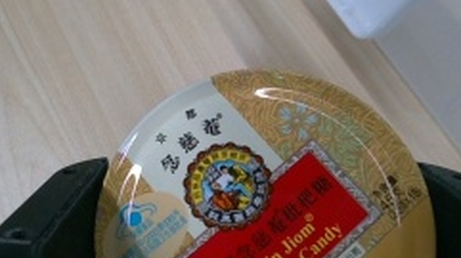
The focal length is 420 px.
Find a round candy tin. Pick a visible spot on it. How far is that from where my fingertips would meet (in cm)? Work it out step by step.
Where the fingertips would meet: pixel (248, 176), depth ≈ 11.2 cm
Round candy tin: pixel (264, 243), depth ≈ 7.3 cm
Ahead = object depth - fingertip depth = 7.3 - 11.2 = -3.9 cm
Right of the fingertips ≈ 0.0 cm
Down from the fingertips ≈ 0.9 cm
Straight-line distance = √(ahead² + right² + down²) = √((-3.9)² + 0.0² + 0.9²) = 4.0 cm
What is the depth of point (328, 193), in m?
0.075
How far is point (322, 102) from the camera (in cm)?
7.8
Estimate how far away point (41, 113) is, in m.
0.196
